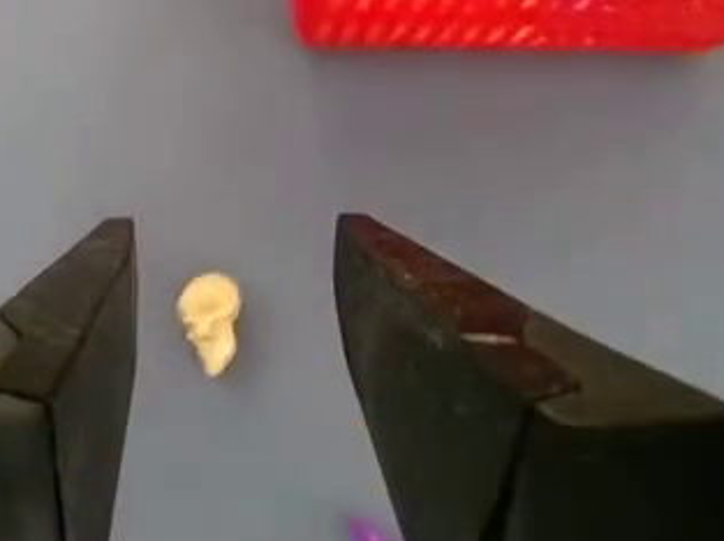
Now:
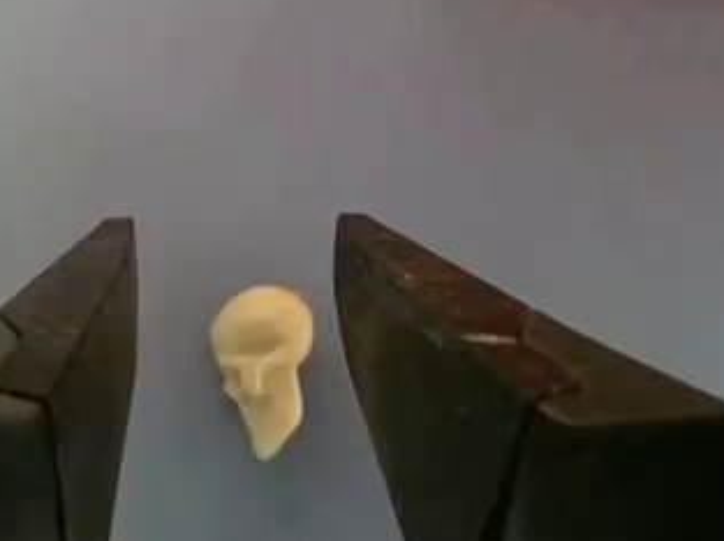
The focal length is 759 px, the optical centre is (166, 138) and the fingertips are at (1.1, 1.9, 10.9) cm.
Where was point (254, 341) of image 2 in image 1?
[204, 306]
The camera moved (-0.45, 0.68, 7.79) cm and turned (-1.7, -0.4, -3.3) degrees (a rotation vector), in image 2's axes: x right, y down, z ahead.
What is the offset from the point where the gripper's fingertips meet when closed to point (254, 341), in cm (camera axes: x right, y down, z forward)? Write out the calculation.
Same point in image 1: (204, 306)
Lens distortion: small
Corrected for the turn = (204, 306) rotated by (1.7, 0.4, 3.3) degrees = (200, 285)
Shift in y = 285 - 341 = -56 px
Pixels from centre = 285 - 138 = 147 px
Depth = (focal length · move down - pixels from centre · move ahead) / shift = (759 · 0.68 - 147 · 7.79) / (-56) = (516.12 - 1145.13) / (-56) = -629.01 / (-56) = 11.2 cm
Right of the camera = (x - centre x) · depth / focal length = (254 - 166) · 11.2 / 759 = 1.3 cm
Down from the camera = (y - centre y) · depth / focal length = (341 - 138) · 11.2 / 759 = 3.0 cm
From the fingertips = (right, down, depth) - fingertips = (1.3, 3.0, 11.2) - (1.1, 1.9, 10.9) = (0.2, 1.1, 0.3) cm
Would the fingertips close on that exact spot? maybe
